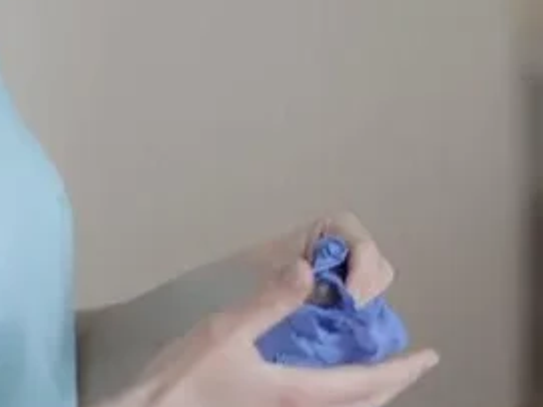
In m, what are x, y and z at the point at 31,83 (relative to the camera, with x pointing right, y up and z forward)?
(-0.28, 0.14, 2.12)

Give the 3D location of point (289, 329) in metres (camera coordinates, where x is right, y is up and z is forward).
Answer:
(0.01, -0.08, 1.10)

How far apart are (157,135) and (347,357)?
1125mm

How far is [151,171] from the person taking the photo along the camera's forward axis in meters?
2.20

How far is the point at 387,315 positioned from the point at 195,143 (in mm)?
1119

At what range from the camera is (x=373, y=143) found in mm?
2320

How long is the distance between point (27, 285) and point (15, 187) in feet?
0.20

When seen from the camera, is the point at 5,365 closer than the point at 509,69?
Yes

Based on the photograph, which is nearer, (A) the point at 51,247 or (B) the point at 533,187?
(A) the point at 51,247

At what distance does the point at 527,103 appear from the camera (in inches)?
95.4

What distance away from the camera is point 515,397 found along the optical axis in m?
2.45

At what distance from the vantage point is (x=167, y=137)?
2202 mm

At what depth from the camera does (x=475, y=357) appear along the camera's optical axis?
8.03ft

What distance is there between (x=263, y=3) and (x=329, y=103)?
16 centimetres

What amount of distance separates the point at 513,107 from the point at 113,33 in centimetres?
58

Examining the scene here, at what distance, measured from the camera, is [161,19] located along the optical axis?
7.10 feet

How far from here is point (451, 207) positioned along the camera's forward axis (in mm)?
2390

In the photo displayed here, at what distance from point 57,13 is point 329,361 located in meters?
1.10

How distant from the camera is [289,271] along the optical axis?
41.3 inches

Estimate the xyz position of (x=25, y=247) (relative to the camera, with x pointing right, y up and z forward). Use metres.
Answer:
(-0.15, -0.03, 1.12)
